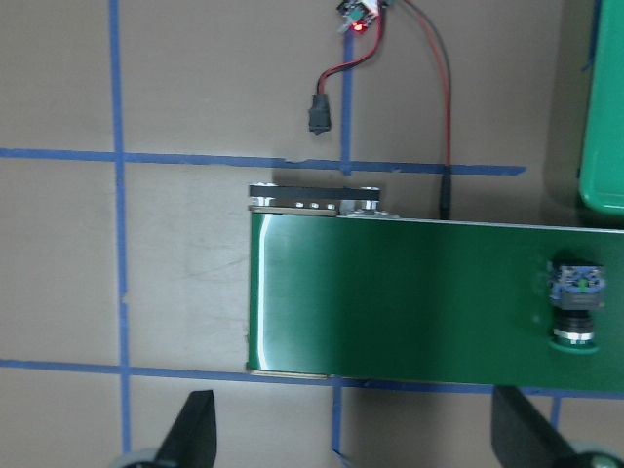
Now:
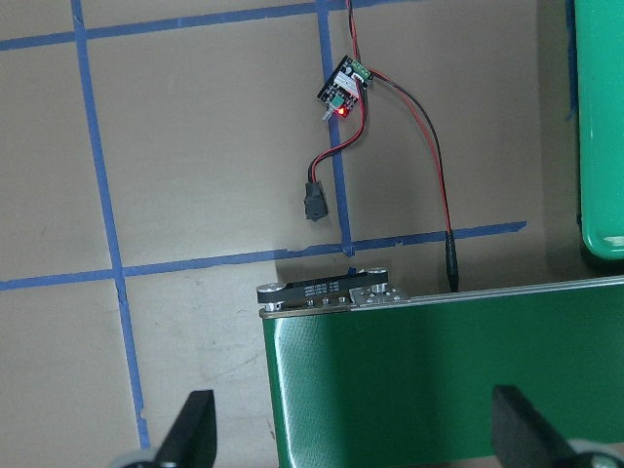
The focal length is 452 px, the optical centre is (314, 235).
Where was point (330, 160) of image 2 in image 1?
[340, 75]
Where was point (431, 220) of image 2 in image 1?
[431, 152]
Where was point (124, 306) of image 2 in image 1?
[120, 191]
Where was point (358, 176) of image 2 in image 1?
[366, 96]
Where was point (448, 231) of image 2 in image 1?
[446, 165]
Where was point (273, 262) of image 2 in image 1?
[270, 170]
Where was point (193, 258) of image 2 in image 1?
[193, 154]
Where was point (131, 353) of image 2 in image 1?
[121, 238]
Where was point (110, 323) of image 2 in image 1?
[105, 205]
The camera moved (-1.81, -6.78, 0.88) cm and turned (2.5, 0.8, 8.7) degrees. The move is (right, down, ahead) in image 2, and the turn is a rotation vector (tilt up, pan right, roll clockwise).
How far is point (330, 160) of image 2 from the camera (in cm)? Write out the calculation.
In image 1: (340, 75)
Lens distortion: small
Corrected for the turn = (340, 75) rotated by (-2.5, -0.8, -8.7) degrees = (311, 95)
Parallax in y = 95 - 160 = -65 px
Pixels from centre = 95 - 235 = -140 px
Depth = (focal length * move down - pixels from centre * move ahead) / parallax = (452 * (-6.78) - (-140) * 0.88) / (-65) = (-3064.56 - (-123.2)) / (-65) = -2941.36 / (-65) = 45.3 cm
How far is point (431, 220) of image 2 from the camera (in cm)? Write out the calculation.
In image 1: (431, 152)
Lens distortion: small
Corrected for the turn = (431, 152) rotated by (-2.5, -0.8, -8.7) degrees = (411, 156)
Parallax in y = 156 - 220 = -64 px
Pixels from centre = 156 - 235 = -79 px
Depth = (focal length * move down - pixels from centre * move ahead) / parallax = (452 * (-6.78) - (-79) * 0.88) / (-64) = (-3064.56 - (-69.52)) / (-64) = -2995.04 / (-64) = 46.8 cm
